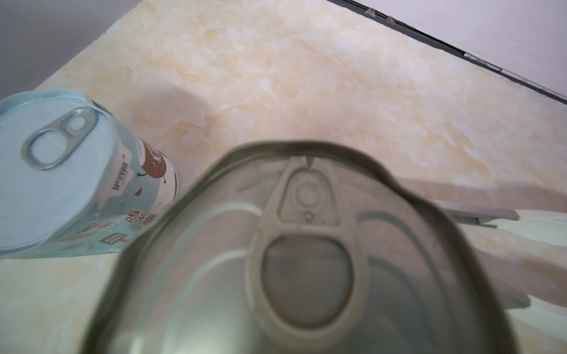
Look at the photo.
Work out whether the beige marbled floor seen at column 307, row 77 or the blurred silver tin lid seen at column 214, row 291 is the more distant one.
beige marbled floor
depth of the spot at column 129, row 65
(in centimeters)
18
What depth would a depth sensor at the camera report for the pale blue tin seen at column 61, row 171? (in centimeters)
9
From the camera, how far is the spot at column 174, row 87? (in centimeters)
18
